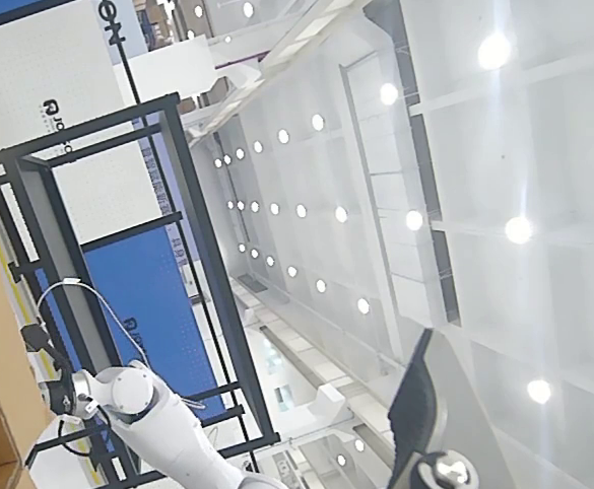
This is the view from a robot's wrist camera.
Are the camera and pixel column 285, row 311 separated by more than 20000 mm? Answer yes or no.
no

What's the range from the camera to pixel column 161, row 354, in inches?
125.3

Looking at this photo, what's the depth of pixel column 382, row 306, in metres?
6.703

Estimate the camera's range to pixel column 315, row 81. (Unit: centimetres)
673.1

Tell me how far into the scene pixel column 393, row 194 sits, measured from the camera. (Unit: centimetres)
623.1

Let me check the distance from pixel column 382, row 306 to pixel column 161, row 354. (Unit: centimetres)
405.2

